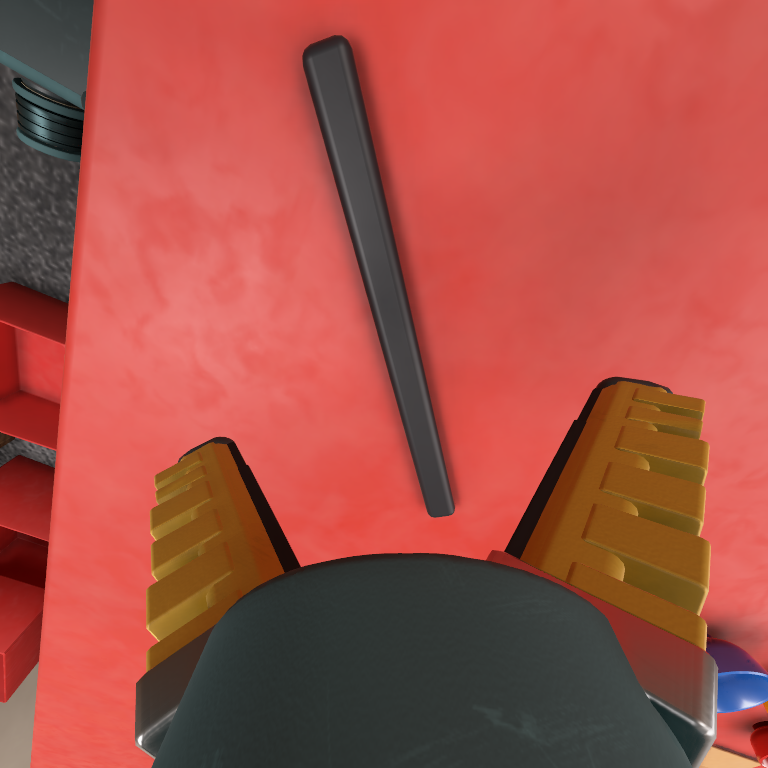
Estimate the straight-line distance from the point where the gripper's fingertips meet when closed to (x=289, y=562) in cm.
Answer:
5.7

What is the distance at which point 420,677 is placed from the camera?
0.104 feet

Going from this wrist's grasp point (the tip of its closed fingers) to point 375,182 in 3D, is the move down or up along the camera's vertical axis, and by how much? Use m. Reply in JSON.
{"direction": "up", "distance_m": 0.114}

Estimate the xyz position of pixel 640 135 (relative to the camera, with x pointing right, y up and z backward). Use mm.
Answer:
(115, 112, -154)

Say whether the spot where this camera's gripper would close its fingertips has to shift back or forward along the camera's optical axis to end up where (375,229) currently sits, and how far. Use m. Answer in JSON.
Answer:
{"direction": "forward", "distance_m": 0.051}

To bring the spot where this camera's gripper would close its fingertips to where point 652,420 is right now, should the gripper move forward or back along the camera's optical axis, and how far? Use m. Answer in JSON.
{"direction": "back", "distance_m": 0.037}

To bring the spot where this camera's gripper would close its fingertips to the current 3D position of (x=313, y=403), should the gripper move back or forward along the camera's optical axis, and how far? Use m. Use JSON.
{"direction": "forward", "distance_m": 0.114}

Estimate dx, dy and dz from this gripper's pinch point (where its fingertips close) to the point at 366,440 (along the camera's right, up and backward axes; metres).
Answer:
(-0.021, -0.019, -0.127)

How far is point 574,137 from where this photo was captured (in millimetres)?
156

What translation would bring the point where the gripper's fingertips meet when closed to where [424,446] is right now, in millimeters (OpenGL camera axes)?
(19, -20, -112)

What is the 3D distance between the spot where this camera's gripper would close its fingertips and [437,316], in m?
0.104

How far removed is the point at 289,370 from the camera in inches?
8.64

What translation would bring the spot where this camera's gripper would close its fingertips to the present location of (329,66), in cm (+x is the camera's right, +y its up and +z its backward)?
(-3.0, 15.0, -2.3)

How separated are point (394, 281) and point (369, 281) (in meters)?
0.013

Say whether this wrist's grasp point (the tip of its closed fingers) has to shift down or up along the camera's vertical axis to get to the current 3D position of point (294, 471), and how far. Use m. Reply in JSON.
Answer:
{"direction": "down", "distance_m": 0.045}

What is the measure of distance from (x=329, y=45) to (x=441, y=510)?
265 millimetres

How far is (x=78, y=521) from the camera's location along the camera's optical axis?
0.987 feet

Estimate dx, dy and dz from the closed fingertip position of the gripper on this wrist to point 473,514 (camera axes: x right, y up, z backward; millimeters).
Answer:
(63, -82, -156)

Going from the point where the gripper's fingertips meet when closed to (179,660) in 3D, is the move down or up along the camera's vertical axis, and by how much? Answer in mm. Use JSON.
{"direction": "down", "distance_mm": 21}
